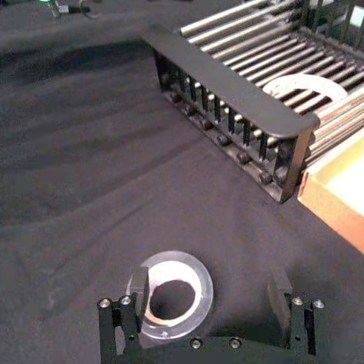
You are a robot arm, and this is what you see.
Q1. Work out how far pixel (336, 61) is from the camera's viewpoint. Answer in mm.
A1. 374

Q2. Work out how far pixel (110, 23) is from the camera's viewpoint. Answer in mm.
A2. 559

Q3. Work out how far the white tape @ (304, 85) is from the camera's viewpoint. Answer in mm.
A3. 338

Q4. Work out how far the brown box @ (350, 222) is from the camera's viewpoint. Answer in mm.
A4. 217

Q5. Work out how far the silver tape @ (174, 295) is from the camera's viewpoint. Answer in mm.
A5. 221

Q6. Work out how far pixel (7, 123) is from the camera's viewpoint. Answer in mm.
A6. 397

